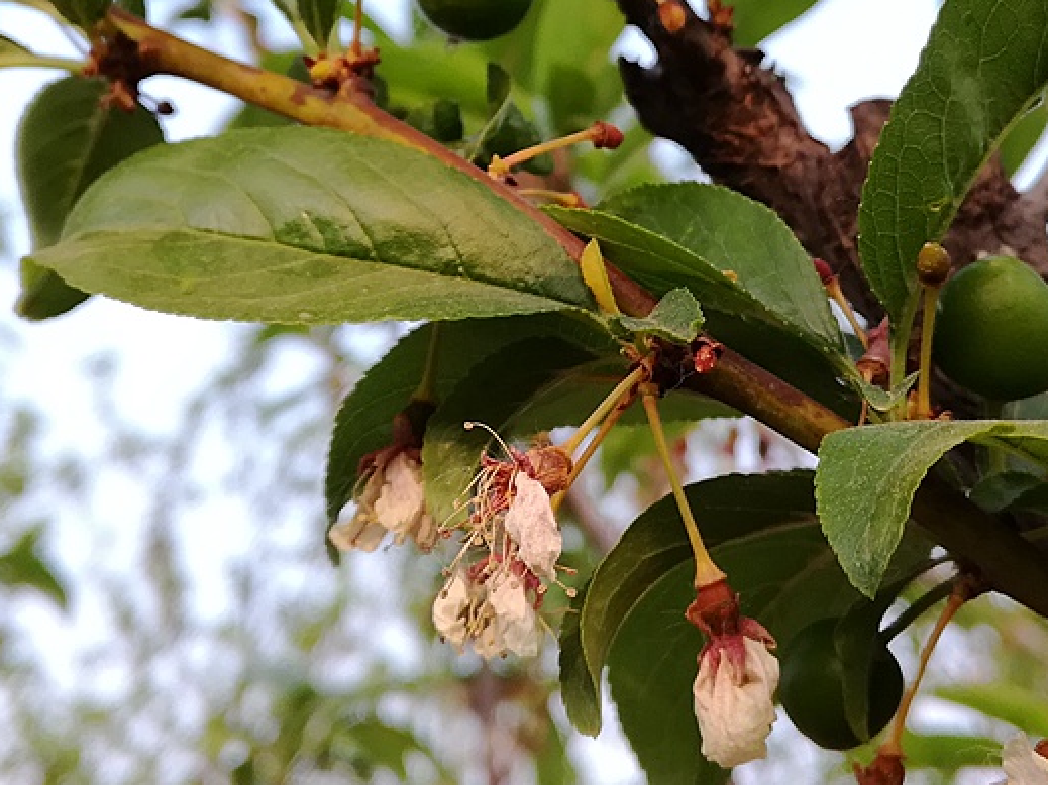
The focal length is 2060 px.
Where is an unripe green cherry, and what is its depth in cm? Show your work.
Pixel: (1000, 329)
Opposite edges: (972, 267), (1030, 394)
Span in the image = sqrt((1030 - 972)^2 + (394 - 267)^2) = 140 px
Actual span: about 1.5 cm
Depth = focal length * actual span / span in the image = 2060 * 1.5 / 140 = 22.1 cm
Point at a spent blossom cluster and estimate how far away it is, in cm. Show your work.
Pixel: (507, 553)
Opposite edges: (479, 654), (540, 440)
Span in the image = sqrt((540 - 479)^2 + (654 - 440)^2) = 223 px
Actual span: about 2.3 cm
Depth = focal length * actual span / span in the image = 2060 * 2.3 / 223 = 21.2 cm
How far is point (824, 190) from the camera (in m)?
0.269
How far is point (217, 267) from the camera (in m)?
0.212
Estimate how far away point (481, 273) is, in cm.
21.1
